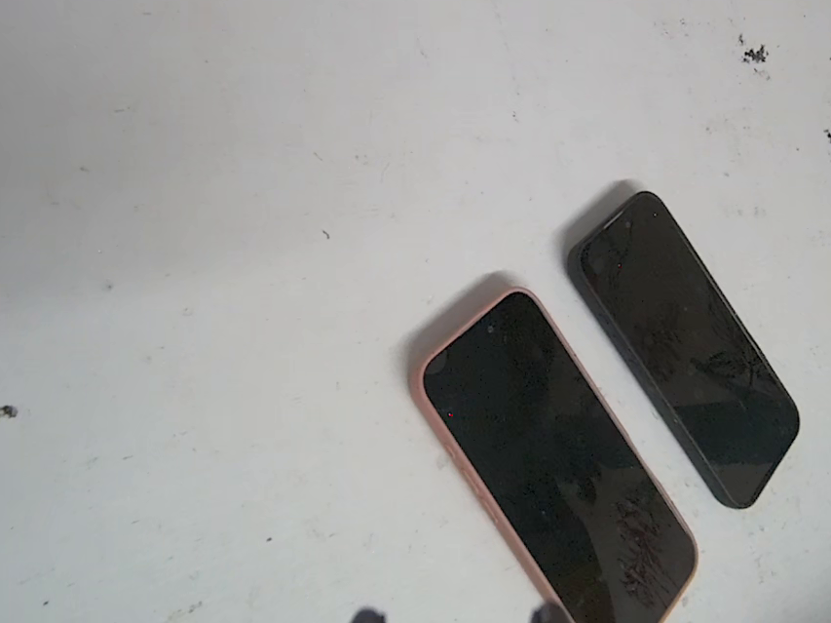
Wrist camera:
(1) In the camera's view, which way would the dark phone @ (x=542, y=447) need to slide to line up with the black phone @ (x=691, y=353): left or right?
Solution: right
(2) If someone meant to list the black phone @ (x=691, y=353) and the dark phone @ (x=542, y=447) from left to right but mistakenly went right to left, which would they name first, the black phone @ (x=691, y=353) or the dark phone @ (x=542, y=447)?
Solution: the black phone
